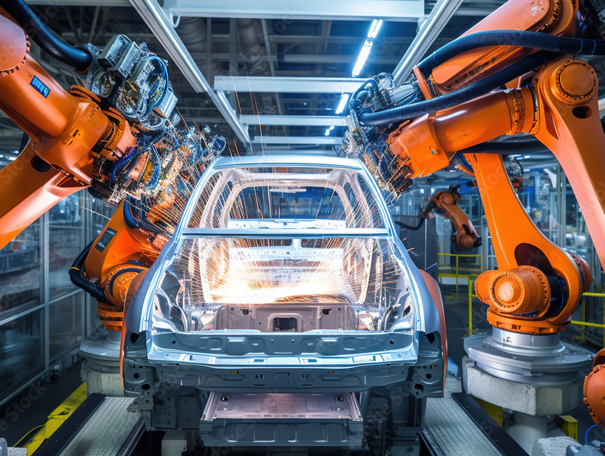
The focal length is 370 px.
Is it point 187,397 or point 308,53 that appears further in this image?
point 308,53

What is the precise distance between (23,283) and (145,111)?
12.0 feet

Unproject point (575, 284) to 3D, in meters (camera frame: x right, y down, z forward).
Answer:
(2.07, 0.43, 2.86)

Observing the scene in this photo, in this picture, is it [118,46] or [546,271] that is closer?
[118,46]

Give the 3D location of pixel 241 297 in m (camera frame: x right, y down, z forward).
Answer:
(-0.53, 0.60, 3.24)

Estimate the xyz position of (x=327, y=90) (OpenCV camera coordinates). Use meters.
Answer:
(0.29, -1.59, 4.30)

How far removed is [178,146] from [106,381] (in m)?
2.34

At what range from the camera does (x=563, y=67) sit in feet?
7.37

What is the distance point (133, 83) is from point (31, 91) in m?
0.71

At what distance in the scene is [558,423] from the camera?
11.3 feet

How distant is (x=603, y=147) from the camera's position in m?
2.20

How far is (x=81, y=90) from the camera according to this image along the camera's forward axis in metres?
2.43

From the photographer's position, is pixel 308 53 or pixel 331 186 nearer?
pixel 331 186

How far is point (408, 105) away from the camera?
2.73m

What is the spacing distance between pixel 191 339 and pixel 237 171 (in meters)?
1.63

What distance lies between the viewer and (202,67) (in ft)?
17.6

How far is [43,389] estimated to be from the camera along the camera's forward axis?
4855mm

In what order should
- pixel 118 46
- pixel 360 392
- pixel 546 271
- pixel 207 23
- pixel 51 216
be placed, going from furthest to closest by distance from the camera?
pixel 51 216 → pixel 207 23 → pixel 546 271 → pixel 118 46 → pixel 360 392

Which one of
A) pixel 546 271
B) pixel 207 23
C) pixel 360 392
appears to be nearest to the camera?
pixel 360 392

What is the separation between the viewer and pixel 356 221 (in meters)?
3.34

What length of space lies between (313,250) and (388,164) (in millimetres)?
1096

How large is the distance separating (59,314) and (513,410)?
248 inches

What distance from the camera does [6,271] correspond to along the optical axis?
4.58m
